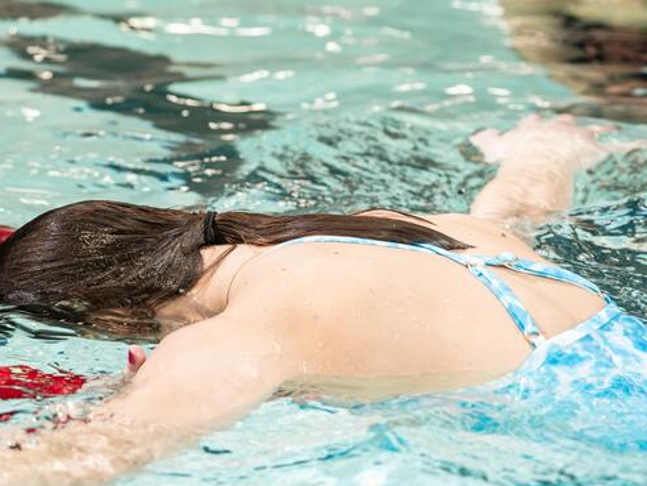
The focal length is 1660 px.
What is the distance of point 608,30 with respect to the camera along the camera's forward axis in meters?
5.88

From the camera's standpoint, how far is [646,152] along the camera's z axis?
4.65 m

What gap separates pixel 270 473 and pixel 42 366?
66 cm

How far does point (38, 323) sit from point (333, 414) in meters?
0.66

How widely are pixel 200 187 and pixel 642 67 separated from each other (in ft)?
6.19

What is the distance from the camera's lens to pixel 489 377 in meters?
2.70

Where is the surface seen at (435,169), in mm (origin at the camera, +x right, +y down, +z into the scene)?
(305, -201, 4538)

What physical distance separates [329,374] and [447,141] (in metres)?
2.34

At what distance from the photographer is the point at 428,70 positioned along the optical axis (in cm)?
572

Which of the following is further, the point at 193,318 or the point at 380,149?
the point at 380,149

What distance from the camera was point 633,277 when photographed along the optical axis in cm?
362

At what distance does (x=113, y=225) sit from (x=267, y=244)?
283 millimetres

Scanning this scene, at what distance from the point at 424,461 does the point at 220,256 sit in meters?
0.50

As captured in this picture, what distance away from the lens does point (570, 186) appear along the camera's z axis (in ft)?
13.6

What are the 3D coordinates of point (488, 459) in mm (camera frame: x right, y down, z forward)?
(260, 341, 2642)

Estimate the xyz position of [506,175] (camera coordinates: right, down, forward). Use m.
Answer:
(0.45, -0.16, 4.10)

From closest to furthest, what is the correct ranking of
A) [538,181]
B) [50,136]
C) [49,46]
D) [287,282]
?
[287,282] < [538,181] < [50,136] < [49,46]

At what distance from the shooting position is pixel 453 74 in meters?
5.68

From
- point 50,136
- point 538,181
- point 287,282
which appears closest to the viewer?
point 287,282

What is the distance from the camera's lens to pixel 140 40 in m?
6.03

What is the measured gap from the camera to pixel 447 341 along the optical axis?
2.64m

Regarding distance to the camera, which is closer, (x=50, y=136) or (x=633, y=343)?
(x=633, y=343)

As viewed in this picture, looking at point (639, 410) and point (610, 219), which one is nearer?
point (639, 410)
